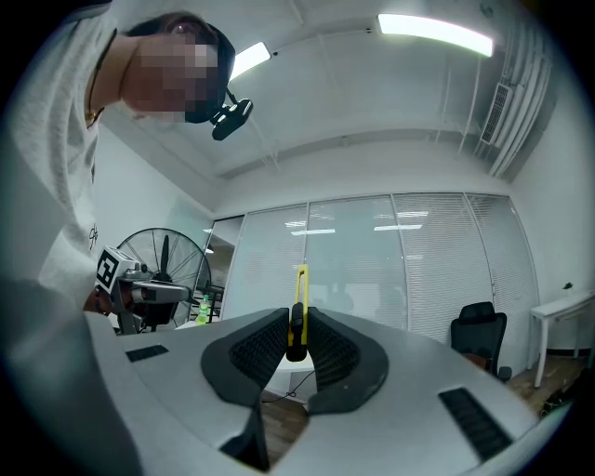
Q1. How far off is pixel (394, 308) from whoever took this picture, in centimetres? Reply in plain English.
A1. It's 107 centimeters away.

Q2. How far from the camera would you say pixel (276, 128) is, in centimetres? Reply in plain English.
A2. It's 191 centimeters away.

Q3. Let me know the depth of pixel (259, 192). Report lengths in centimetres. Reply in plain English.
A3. Around 235 centimeters.

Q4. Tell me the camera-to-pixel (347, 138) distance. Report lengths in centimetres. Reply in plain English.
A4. It's roughly 196 centimeters from the lens.

